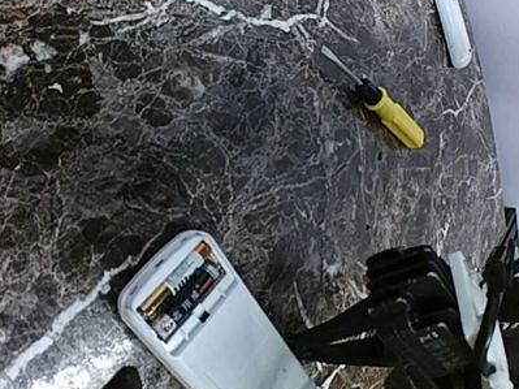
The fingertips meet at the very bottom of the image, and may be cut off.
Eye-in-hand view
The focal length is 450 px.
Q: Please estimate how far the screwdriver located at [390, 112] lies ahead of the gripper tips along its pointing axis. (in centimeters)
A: 25.0 centimeters
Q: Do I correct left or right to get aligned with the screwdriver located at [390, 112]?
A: Right
